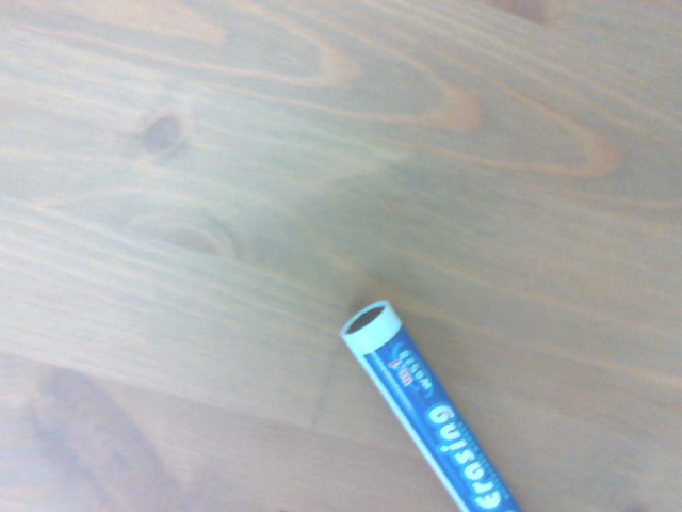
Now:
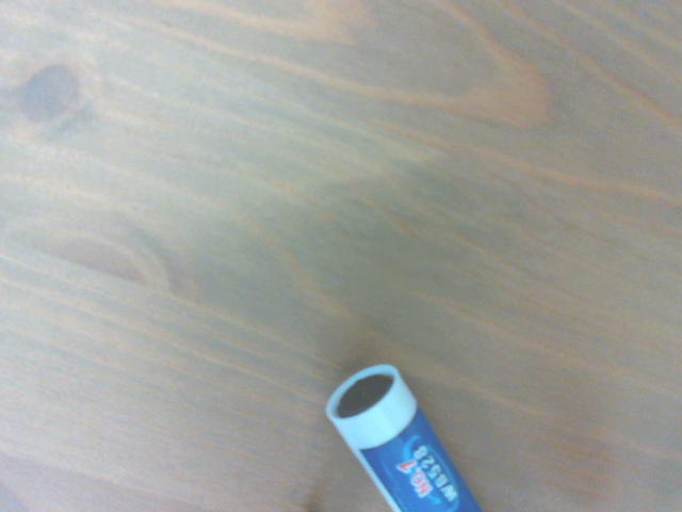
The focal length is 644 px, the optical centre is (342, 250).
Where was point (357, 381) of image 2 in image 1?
[362, 314]
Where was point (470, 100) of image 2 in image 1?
[428, 119]
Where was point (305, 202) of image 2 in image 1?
[323, 192]
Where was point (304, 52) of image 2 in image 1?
[318, 94]
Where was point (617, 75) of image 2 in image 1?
[522, 97]
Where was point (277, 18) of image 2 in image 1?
[299, 74]
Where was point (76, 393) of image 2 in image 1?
[173, 334]
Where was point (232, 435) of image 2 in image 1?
[281, 360]
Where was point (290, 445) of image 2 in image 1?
[321, 365]
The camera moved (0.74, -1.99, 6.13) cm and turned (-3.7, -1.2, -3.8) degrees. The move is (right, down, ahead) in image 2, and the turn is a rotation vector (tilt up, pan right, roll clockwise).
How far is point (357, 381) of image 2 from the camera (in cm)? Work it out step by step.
In image 1: (362, 314)
Lens distortion: small
Without the rotation = (362, 314) rotated by (3.7, 1.2, 3.8) degrees = (372, 274)
Parallax in y = 274 - 381 = -107 px
Pixels from centre = 274 - 250 = 24 px
Depth = (focal length × move down - pixels from centre × move ahead) / parallax = (644 × (-1.99) - 24 × 6.13) / (-107) = (-1281.56 - 147.12) / (-107) = -1428.68 / (-107) = 13.4 cm
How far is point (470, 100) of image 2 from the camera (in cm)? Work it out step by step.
In image 1: (428, 119)
Lens distortion: small
Without the rotation = (428, 119) rotated by (3.7, 1.2, 3.8) degrees = (453, 81)
Parallax in y = 81 - 100 = -19 px
Pixels from centre = 81 - 250 = -169 px
Depth = (focal length × move down - pixels from centre × move ahead) / parallax = (644 × (-1.99) - (-169) × 6.13) / (-19) = (-1281.56 - (-1035.97)) / (-19) = -245.59 / (-19) = 12.9 cm
